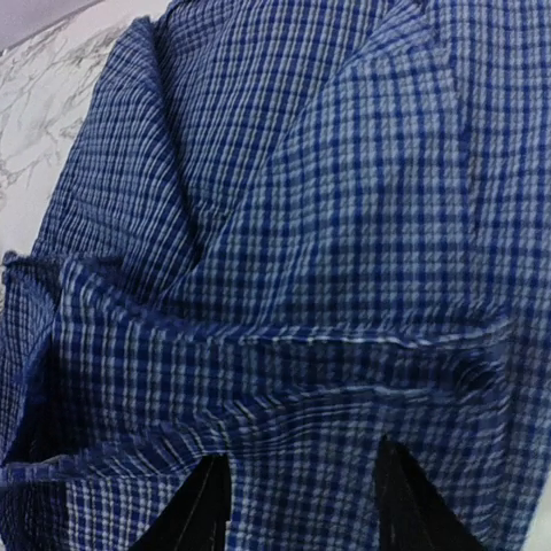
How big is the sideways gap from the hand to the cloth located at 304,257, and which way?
Right: 0.4 cm.

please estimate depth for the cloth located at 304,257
12.9 cm.

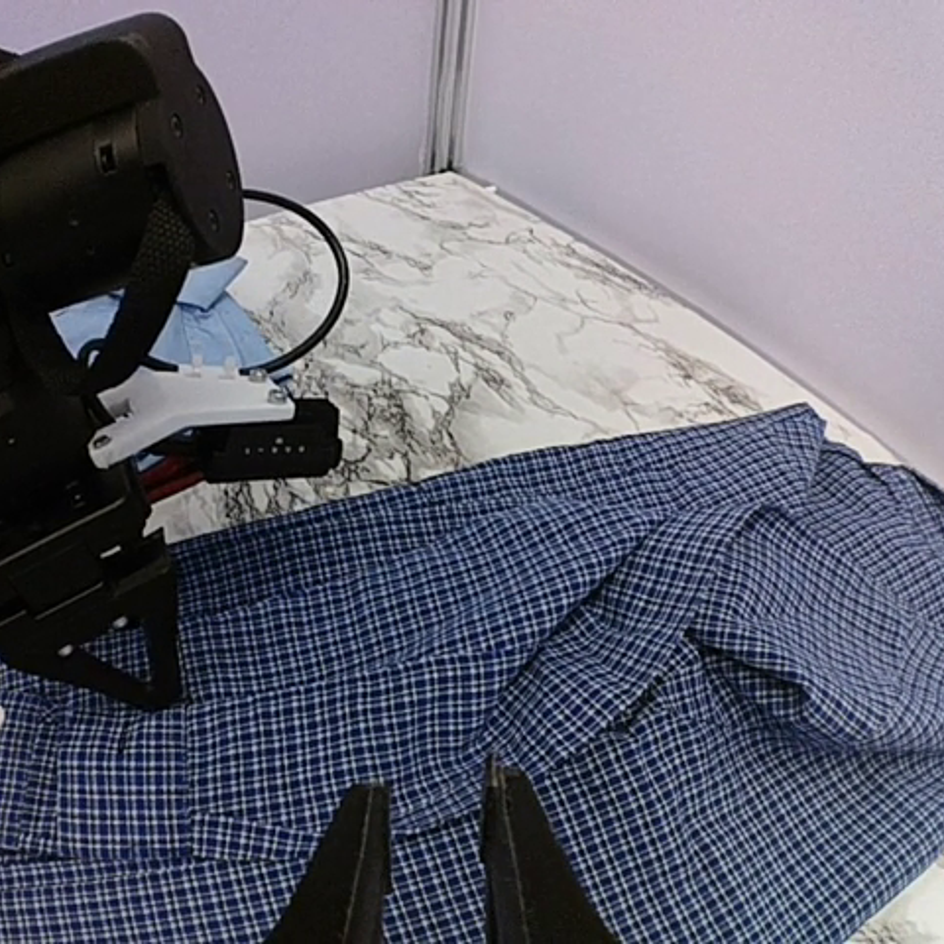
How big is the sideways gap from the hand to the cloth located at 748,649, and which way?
Right: 13.3 cm.

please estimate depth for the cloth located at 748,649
24.3 cm.

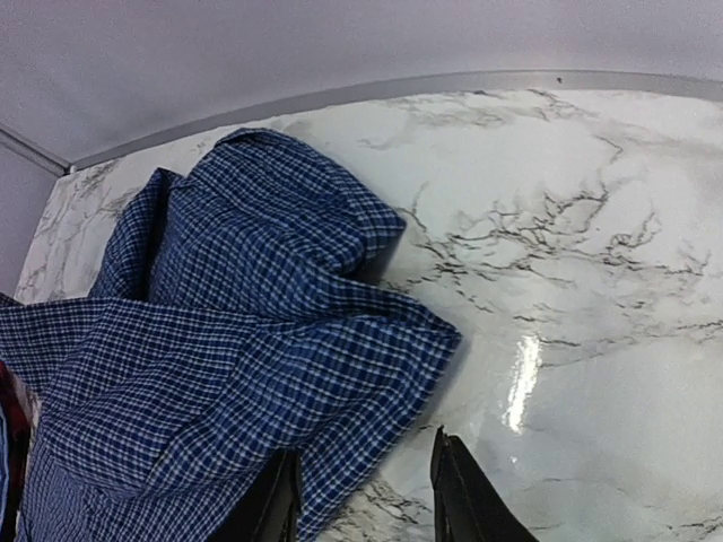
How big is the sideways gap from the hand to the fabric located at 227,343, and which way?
Left: 6.3 cm.

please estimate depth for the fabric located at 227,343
18.5 cm.

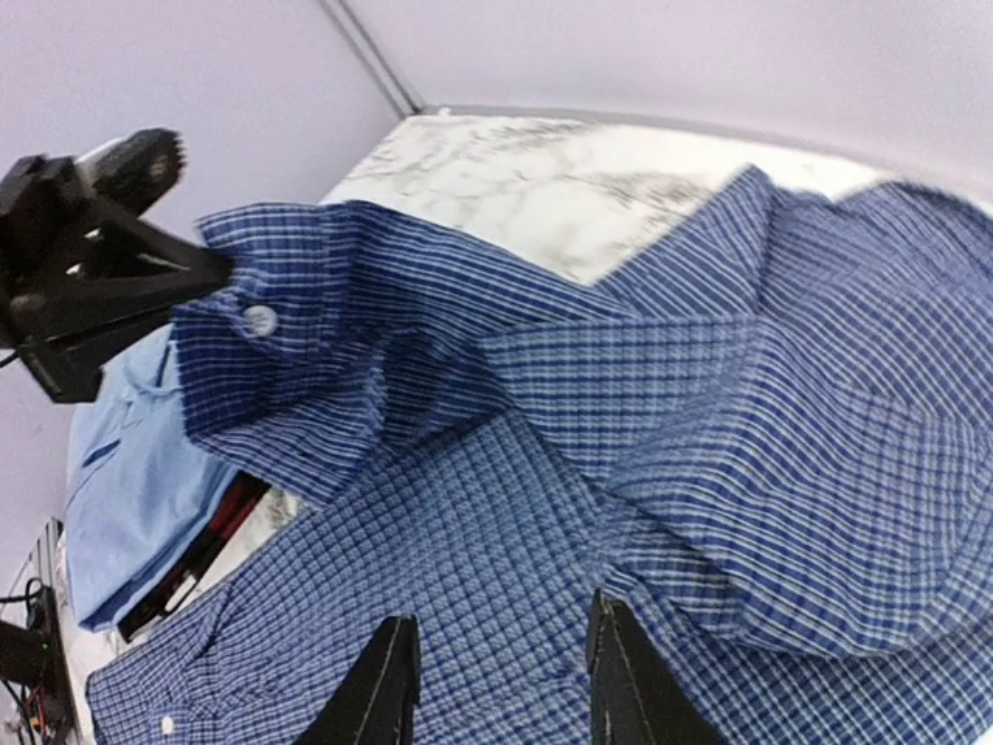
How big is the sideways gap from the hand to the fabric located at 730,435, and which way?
Right: 8.5 cm.

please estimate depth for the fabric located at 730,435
17.1 cm.

